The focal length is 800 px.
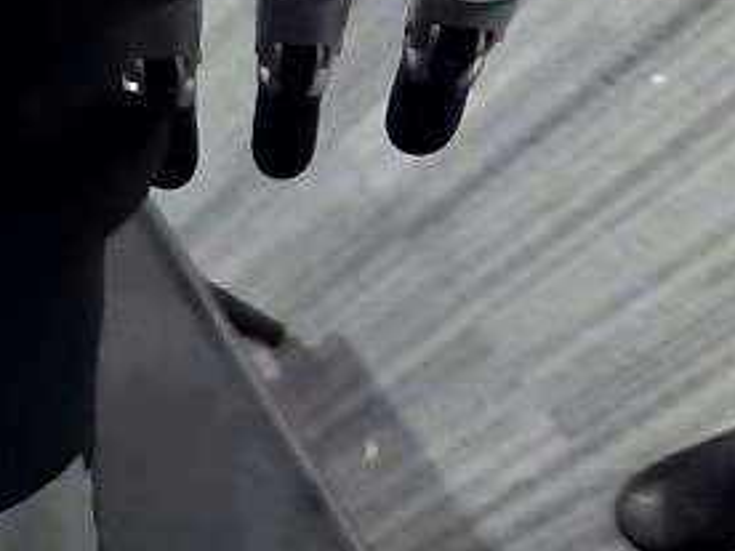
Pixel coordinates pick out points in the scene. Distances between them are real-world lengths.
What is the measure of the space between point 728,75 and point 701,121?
0.122 ft

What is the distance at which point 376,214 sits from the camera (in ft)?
2.483

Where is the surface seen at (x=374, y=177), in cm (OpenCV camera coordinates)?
(0.3, -8.9, 76.6)

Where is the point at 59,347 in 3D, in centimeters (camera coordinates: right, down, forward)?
(-2.9, 0.7, 7.2)

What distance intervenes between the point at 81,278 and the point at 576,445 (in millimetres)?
627

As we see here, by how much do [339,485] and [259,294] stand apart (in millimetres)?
197

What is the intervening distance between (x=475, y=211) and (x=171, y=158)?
0.576 meters

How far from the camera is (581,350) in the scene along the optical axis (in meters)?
0.672

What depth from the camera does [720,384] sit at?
636 mm

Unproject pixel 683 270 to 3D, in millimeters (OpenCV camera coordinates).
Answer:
(221, -2, 663)

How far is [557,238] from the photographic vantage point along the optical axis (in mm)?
699

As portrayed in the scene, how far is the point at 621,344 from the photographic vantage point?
664mm

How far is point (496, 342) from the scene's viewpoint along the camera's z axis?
69.5cm

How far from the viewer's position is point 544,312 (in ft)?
2.257

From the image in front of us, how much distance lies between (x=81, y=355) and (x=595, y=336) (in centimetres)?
62.8

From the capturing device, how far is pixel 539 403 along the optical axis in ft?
2.207

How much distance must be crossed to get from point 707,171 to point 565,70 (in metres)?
0.137

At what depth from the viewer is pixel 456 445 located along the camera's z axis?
685 mm
